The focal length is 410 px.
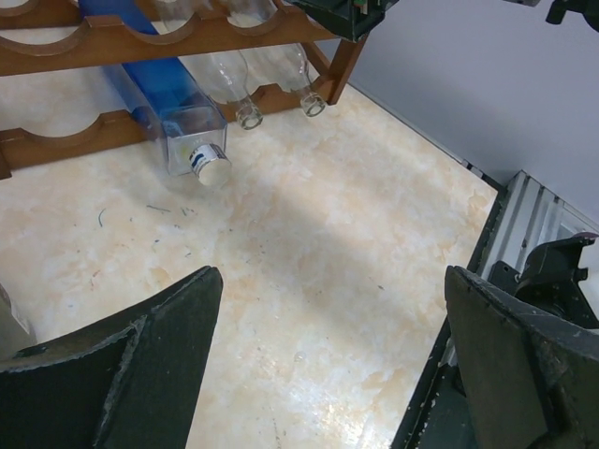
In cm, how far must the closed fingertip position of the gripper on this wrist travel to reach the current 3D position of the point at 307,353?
27.7

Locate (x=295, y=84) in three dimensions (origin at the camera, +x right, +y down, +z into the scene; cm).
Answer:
(-0.5, -19.3, 55.8)

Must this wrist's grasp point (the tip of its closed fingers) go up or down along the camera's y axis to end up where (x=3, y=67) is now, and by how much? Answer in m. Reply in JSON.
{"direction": "up", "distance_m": 0.141}

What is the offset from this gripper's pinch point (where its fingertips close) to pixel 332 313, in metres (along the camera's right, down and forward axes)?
(0.024, 0.076, 0.283)

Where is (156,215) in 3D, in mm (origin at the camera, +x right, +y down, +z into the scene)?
(-149, -10, 437)

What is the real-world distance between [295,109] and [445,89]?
0.860 feet

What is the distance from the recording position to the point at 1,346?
274 millimetres

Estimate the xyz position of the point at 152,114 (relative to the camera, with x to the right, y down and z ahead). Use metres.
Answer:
(-0.138, -0.104, 0.392)

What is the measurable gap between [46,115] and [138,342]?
1.529ft

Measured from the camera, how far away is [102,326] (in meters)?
0.10

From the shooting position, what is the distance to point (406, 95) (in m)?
0.69

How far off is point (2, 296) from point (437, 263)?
43.7cm

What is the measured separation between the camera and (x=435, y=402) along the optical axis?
41.1 centimetres

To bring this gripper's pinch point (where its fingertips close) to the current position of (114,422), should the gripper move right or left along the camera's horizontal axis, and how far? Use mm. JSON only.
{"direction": "left", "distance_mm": 48}

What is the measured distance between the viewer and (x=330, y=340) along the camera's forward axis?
1.367ft

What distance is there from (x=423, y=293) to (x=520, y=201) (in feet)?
0.90

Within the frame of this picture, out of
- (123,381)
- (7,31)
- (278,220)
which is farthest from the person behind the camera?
(7,31)

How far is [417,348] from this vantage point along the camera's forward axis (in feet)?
1.44

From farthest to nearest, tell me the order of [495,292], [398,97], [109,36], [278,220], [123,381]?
1. [398,97]
2. [278,220]
3. [109,36]
4. [495,292]
5. [123,381]

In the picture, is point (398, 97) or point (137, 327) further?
point (398, 97)

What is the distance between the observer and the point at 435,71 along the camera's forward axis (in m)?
0.64

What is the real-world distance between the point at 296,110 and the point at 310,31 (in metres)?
0.13

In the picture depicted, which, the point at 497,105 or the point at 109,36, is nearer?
the point at 109,36

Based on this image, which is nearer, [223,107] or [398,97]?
[223,107]

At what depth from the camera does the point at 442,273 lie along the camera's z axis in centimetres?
50.2

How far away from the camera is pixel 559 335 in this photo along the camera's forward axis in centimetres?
8.0

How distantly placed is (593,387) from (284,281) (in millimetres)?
383
